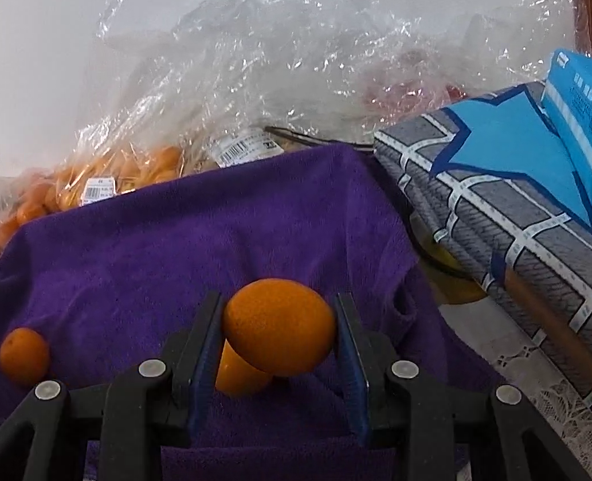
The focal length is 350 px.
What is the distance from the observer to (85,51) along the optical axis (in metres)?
0.32

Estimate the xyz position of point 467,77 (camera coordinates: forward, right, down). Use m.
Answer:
(0.291, 0.172, -0.156)

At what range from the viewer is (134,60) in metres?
0.33

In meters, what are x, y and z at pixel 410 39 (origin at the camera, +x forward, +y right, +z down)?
(0.293, 0.116, -0.195)

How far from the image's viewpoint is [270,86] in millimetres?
313

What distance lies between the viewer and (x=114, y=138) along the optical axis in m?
0.35

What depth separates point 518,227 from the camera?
0.14 meters

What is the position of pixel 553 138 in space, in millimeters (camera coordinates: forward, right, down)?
(203, 194, -71)

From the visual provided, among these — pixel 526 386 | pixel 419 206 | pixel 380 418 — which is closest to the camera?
pixel 380 418

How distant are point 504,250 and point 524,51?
0.30 meters

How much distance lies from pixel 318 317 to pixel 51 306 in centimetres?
24.2

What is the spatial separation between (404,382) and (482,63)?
1.166 feet

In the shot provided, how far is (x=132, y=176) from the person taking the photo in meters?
0.30

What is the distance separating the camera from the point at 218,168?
0.929 feet

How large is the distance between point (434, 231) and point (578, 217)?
0.09 metres

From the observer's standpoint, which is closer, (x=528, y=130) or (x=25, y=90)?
(x=528, y=130)

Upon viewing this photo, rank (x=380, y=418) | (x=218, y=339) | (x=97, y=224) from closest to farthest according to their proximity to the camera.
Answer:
1. (x=380, y=418)
2. (x=218, y=339)
3. (x=97, y=224)

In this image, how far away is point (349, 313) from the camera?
10.6 cm

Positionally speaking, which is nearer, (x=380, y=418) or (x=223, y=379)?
(x=380, y=418)

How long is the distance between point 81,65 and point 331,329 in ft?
1.36

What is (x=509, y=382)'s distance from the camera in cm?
13.3

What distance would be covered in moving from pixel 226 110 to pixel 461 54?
0.25 metres

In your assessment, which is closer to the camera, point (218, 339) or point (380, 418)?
point (380, 418)
